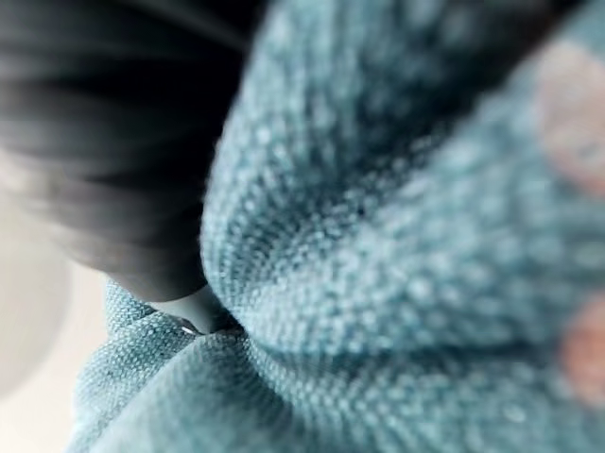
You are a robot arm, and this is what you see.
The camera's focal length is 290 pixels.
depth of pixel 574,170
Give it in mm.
Somewhere near 36 millimetres.
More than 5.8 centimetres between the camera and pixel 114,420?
Yes
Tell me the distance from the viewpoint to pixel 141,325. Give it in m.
The depth is 0.094 metres.
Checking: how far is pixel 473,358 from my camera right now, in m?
Pixel 473,358 sits about 0.045 metres away.
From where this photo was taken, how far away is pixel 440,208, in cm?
Close to 4.4 centimetres.
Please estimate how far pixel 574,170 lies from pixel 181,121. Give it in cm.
I'd say 5.8 centimetres.
